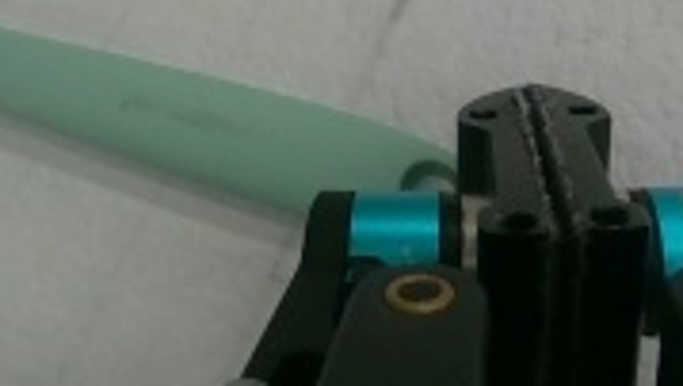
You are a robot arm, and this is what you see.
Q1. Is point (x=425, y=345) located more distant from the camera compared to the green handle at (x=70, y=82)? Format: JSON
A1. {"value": false}

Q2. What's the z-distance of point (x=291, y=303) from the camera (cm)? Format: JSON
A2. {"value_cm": 7.8}

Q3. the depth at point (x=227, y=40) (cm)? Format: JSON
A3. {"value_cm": 12.7}

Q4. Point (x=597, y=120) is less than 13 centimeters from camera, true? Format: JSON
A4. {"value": true}

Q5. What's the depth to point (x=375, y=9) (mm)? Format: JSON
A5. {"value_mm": 124}

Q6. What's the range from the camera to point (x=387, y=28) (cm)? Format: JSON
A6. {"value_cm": 12.3}

